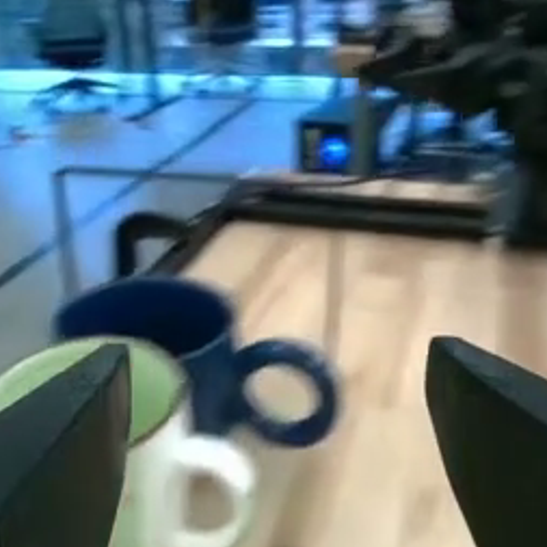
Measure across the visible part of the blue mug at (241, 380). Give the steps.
Physical span ≈ 16.5 cm
Endpoints: (85, 292), (328, 430)
Span in the image = √((328 - 85)² + (430 - 292)²) = 279 px
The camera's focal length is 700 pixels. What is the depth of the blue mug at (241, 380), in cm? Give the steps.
Depth = focal length × physical span / span in the image = 700 × 16.5 / 279 = 41.4 cm
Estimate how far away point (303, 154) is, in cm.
311.0
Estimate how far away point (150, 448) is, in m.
0.276
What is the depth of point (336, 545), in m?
0.409
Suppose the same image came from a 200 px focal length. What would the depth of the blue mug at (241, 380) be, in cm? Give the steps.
Depth = focal length × physical span / span in the image = 200 × 16.5 / 279 = 11.8 cm
